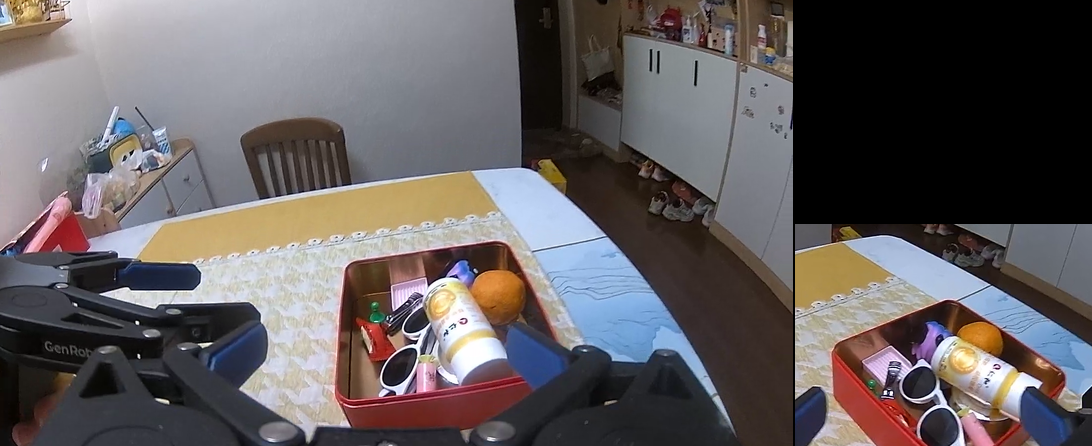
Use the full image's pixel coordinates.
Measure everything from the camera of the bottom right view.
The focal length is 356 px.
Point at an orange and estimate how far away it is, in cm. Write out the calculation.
Position in the image: (981, 338)
Opposite edges: (963, 325), (1003, 345)
Apparent size = √((1003 - 963)² + (345 - 325)²) = 45 px
True size ≈ 5.0 cm
Distance = focal length · true size / apparent size = 356 · 5.0 / 45 = 39.6 cm
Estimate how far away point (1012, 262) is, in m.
2.304
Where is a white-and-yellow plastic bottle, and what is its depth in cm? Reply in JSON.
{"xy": [977, 373], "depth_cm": 32.8}
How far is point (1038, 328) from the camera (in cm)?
54.6
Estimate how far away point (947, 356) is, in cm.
34.5
